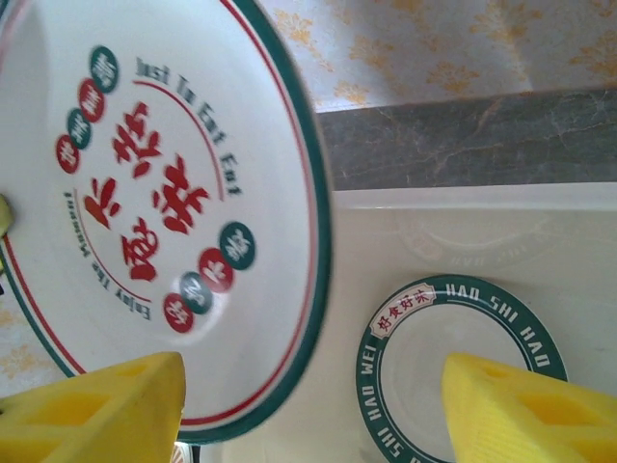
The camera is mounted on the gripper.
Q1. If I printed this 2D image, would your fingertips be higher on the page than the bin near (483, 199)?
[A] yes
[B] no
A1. [B]

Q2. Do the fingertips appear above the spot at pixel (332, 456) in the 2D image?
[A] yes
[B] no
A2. [A]

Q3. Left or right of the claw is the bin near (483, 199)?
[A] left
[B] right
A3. [B]

